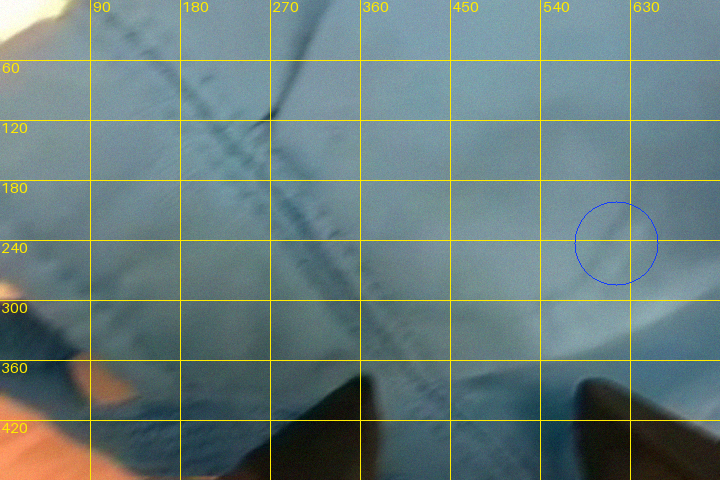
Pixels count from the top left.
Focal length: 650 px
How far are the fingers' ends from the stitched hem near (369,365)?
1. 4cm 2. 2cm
2
